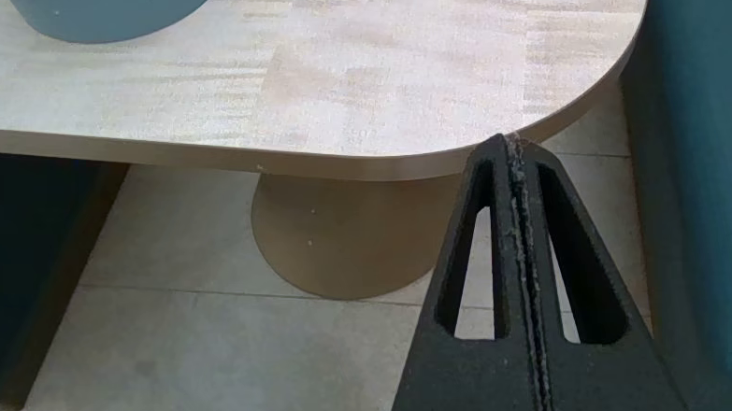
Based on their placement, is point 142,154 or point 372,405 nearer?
point 142,154

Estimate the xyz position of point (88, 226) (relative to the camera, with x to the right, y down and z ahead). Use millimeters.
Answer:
(-461, 34, 1092)

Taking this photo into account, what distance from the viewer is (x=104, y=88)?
1.076 feet

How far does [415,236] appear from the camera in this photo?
103.6 centimetres

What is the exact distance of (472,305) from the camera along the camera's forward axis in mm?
981

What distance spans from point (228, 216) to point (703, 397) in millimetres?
820

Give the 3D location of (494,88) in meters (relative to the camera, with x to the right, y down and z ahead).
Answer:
(0.064, -0.058, 0.292)

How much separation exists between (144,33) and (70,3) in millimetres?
37

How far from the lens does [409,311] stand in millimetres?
990

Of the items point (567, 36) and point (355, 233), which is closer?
point (567, 36)

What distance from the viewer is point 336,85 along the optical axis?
0.308 m

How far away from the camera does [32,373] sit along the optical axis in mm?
1017

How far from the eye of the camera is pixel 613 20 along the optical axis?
0.987ft

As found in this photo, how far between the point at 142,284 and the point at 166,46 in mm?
832

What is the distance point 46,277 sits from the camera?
1.005 meters

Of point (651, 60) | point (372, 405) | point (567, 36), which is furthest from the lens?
point (372, 405)

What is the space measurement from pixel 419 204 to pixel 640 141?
0.389 meters

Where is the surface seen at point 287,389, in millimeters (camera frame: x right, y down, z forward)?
(-116, 280, 960)

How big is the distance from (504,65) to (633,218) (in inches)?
31.49

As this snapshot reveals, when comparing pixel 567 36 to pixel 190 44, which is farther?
pixel 190 44

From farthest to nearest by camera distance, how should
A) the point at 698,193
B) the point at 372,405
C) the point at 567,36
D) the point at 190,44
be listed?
1. the point at 372,405
2. the point at 698,193
3. the point at 190,44
4. the point at 567,36

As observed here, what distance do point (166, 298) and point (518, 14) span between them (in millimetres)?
903

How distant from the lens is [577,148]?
3.548ft
